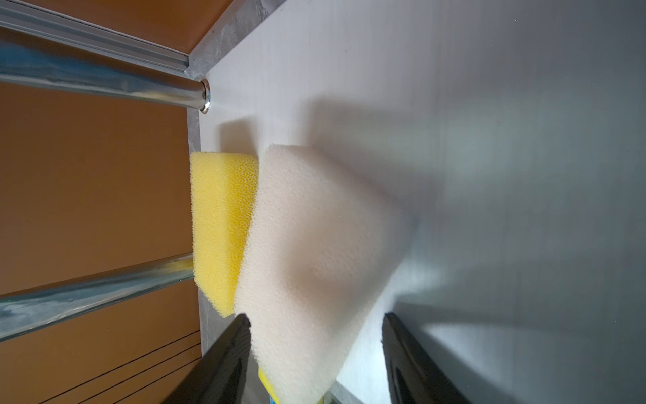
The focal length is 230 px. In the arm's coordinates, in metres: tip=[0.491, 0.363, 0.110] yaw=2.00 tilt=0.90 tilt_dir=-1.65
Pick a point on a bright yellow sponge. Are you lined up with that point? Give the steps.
Bright yellow sponge: pixel (223, 173)
Going straight down, the gripper lands at: (351, 302)
Offset right in the image ≈ -0.084 m
Offset up in the image ≈ 0.060 m
Image right, in the arm's axes = (cos(yaw), sin(yaw)) = (cos(2.00), sin(2.00)) = (-0.416, 0.909)
Image up, in the arm's axes = (-sin(yaw), cos(yaw)) = (-0.909, -0.416)
Move = offset right × image right + offset up × image up = -0.084 × (-0.416, 0.909) + 0.060 × (-0.909, -0.416) = (-0.020, -0.101) m
Goal = tip + move = (0.491, 0.363) + (-0.020, -0.101) = (0.471, 0.262) m
Distance to move = √((-0.020)² + (-0.101)²) = 0.103 m
Lined up (within 0.02 m)? 0.103 ≥ 0.02, so no
